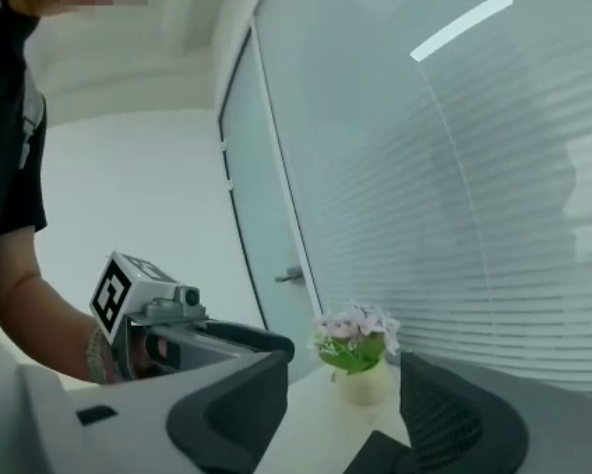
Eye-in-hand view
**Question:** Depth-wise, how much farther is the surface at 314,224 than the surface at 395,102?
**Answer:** 32.0 cm farther.

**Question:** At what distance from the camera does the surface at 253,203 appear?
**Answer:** 119.8 cm from the camera.

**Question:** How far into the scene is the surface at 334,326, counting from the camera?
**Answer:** It's 42.4 cm away.

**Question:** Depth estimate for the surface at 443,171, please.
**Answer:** Its depth is about 30.8 cm.

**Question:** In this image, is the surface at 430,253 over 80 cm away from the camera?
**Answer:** no

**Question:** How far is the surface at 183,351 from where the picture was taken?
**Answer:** Estimated at 14.2 cm.

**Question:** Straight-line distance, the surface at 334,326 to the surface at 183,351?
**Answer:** The distance is about 34.4 cm.

